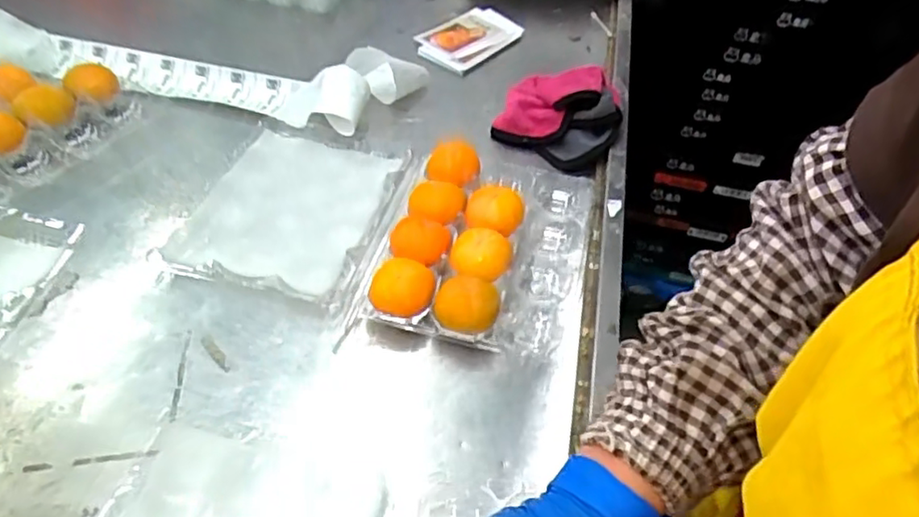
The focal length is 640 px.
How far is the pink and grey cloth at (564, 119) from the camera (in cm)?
68.6
